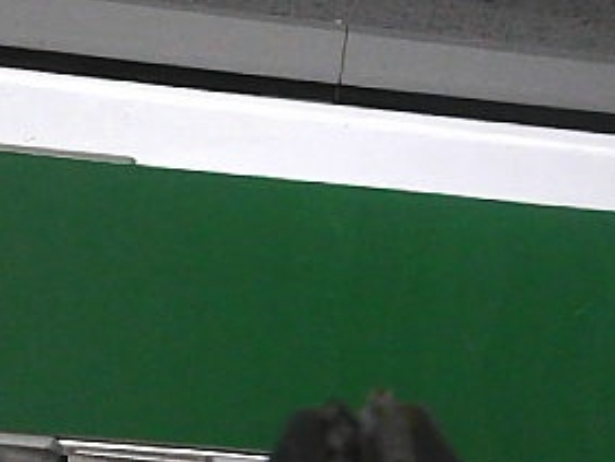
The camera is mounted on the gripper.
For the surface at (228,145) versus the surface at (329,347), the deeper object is the surface at (228,145).
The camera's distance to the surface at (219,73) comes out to 64.5 cm.
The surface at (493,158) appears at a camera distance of 61.8 cm.
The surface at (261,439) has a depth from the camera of 37.4 cm.
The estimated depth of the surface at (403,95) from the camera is 64.7 cm.
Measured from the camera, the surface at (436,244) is 45.6 cm away.
